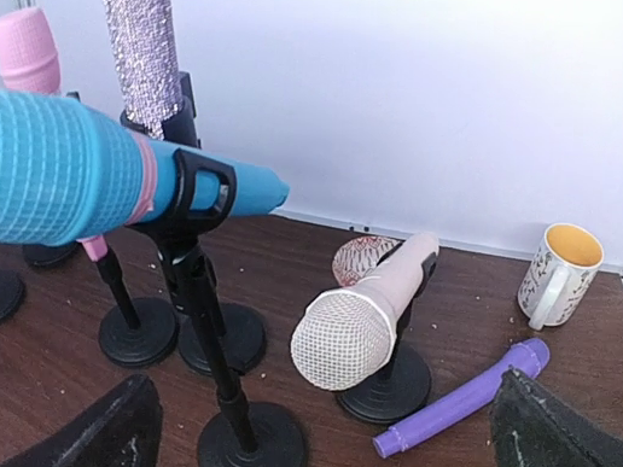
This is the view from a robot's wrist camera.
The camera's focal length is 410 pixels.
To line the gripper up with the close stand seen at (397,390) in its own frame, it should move 8.4 centimeters to the right and 28.3 centimeters down.
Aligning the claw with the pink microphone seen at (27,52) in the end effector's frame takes 19.3 centimeters to the left and 8.0 centimeters up.
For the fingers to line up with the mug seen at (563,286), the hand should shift 29.1 centimeters to the right.
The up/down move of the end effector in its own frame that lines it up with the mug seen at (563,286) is 19.6 centimeters down.
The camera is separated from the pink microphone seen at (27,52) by 21.2 centimeters.
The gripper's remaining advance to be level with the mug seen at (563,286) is 27.4 centimeters.
